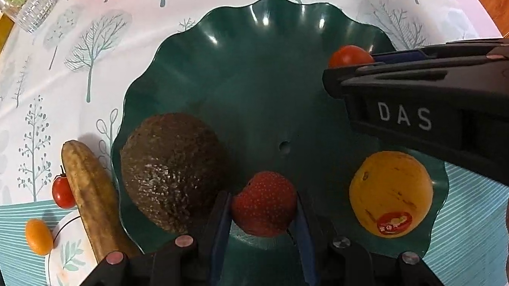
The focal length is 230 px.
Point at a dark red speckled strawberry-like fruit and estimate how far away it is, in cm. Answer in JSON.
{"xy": [263, 209], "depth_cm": 10.0}
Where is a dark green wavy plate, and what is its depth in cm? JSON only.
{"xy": [246, 71], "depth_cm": 17.0}
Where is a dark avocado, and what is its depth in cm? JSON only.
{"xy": [172, 158], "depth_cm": 10.7}
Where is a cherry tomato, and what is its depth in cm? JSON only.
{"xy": [347, 55], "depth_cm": 13.2}
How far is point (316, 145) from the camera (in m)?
0.16
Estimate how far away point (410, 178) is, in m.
0.10
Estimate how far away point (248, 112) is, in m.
0.16
